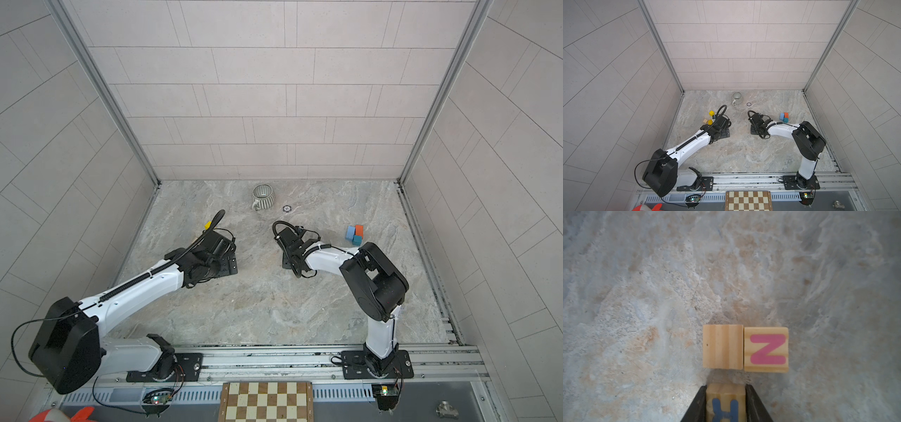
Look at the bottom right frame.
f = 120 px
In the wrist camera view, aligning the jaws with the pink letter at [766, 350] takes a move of 2.9 cm right and 3.6 cm up.
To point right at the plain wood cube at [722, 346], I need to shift 0.1 cm left and 3.6 cm up.
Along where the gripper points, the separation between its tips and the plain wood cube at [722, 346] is 0.8 cm.
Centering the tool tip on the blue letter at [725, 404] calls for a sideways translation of 0.1 cm right.
